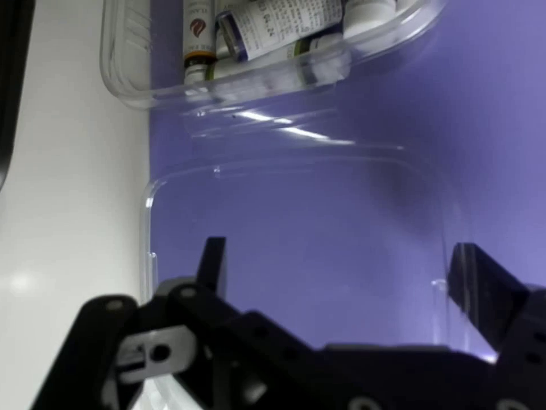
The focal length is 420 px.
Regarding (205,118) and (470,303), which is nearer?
(470,303)

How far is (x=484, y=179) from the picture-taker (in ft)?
0.599

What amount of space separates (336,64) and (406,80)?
0.116ft

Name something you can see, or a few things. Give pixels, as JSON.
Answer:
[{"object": "transparent lid", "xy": [295, 240]}]

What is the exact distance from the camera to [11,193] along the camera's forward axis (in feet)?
1.239

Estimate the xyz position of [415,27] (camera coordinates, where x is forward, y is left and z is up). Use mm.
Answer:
(197, -66, 83)

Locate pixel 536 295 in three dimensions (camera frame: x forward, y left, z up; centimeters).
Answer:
(12.0, -7.4, -2.5)

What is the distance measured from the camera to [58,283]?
12.69 inches

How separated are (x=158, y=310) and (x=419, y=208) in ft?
0.426

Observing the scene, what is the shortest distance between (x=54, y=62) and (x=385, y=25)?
1.036ft

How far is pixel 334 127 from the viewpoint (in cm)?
22.0

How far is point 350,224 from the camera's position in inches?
8.22

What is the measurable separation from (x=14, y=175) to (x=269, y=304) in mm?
295

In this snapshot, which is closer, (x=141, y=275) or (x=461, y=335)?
(x=461, y=335)

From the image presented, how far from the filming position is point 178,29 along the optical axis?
291 mm

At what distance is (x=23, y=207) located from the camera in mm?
364

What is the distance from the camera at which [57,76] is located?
1.204 ft

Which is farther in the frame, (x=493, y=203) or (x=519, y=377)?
(x=493, y=203)
